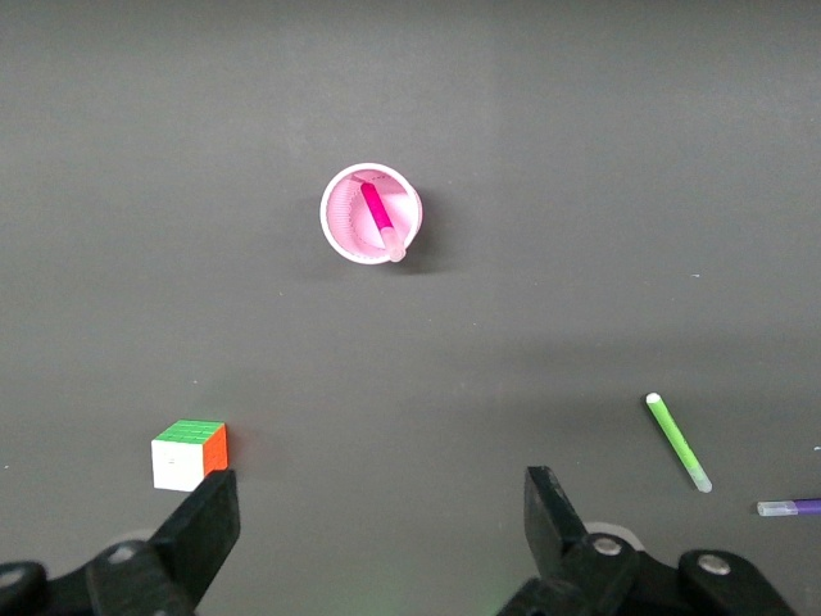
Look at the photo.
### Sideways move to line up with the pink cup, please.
0.059 m to the left

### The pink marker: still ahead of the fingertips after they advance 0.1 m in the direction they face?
yes

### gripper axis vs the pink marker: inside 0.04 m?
no

